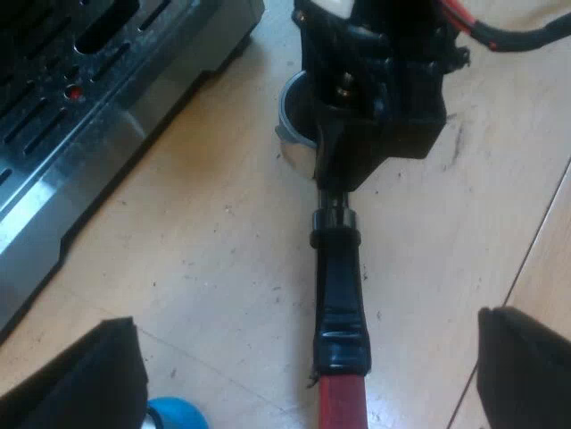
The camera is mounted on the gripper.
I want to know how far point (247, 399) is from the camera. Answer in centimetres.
Around 30.8 centimetres.
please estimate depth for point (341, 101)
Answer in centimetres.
Around 20.9 centimetres.
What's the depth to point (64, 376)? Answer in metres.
Around 0.090 metres.
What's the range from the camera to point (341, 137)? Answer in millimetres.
Around 209 millimetres.
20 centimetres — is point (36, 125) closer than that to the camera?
Nope.
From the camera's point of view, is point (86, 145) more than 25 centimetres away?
Yep.
